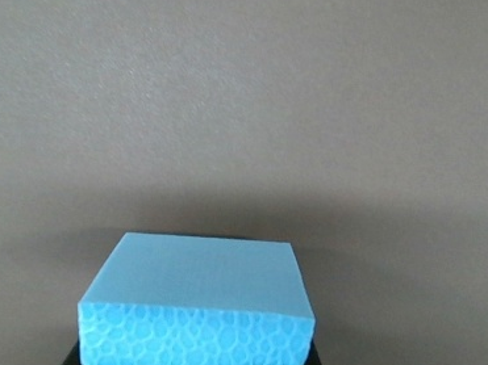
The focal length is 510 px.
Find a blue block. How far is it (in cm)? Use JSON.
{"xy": [196, 324], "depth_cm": 12.1}
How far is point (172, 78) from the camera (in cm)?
19.4
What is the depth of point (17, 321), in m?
0.20
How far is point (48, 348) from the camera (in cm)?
19.6
